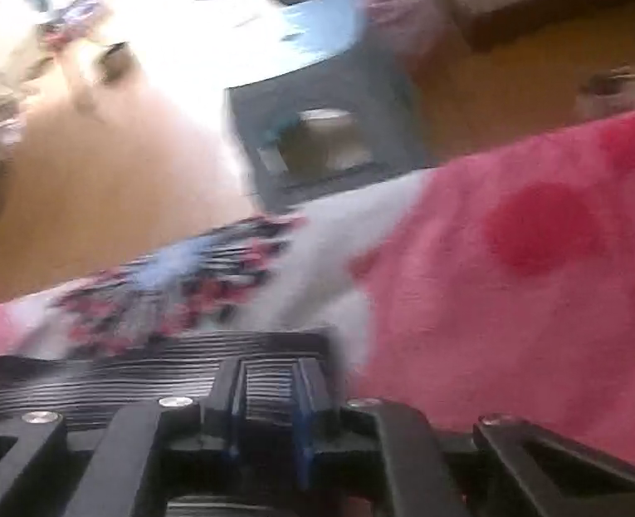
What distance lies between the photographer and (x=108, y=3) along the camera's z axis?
2.623m

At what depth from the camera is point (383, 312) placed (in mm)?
218

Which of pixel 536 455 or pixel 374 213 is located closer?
pixel 536 455

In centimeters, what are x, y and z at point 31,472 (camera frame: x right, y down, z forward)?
(-3.5, 2.7, 6.8)

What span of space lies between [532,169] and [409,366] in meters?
0.097

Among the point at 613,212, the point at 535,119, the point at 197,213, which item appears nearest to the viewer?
the point at 613,212

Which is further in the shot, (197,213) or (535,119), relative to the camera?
(197,213)

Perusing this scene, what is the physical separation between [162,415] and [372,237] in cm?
16.9

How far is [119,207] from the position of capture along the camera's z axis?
1.457m

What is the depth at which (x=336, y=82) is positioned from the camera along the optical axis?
87.0cm

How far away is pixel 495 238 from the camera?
220 millimetres

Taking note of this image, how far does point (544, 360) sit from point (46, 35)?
2670 millimetres

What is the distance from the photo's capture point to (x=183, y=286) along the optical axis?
26.9 centimetres

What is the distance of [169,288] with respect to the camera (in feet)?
0.891

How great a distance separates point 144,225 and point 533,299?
1247 mm

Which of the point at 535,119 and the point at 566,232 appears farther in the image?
the point at 535,119

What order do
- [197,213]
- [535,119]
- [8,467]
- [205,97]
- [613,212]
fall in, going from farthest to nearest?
[205,97], [197,213], [535,119], [613,212], [8,467]

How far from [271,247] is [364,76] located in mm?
668

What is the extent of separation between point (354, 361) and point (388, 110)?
0.765 meters

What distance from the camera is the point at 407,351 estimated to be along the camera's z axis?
8.01 inches

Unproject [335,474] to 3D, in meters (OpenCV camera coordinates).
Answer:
(0.003, 0.031, 0.087)

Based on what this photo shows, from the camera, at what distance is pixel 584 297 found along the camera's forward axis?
189 millimetres

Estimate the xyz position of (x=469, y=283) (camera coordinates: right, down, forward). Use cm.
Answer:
(5.3, 0.9, 21.2)
